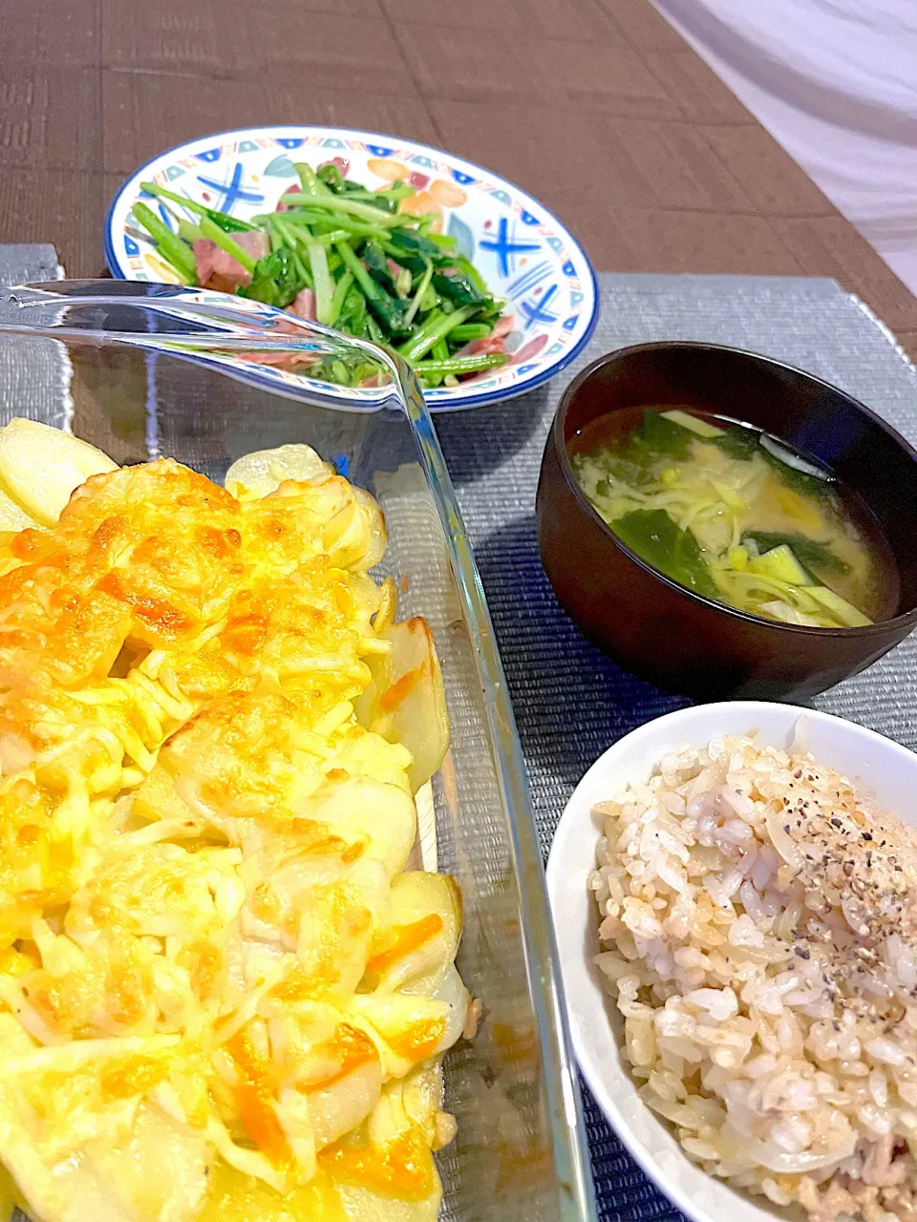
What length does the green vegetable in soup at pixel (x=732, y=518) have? Around 0.106 meters, longest side.
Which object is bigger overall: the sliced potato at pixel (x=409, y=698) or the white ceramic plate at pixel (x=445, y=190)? In real life, the white ceramic plate.
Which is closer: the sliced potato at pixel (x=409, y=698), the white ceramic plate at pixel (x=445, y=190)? The sliced potato is nearer.
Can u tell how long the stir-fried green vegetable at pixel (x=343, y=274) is I'd put the stir-fried green vegetable at pixel (x=343, y=274) at 0.149 meters.
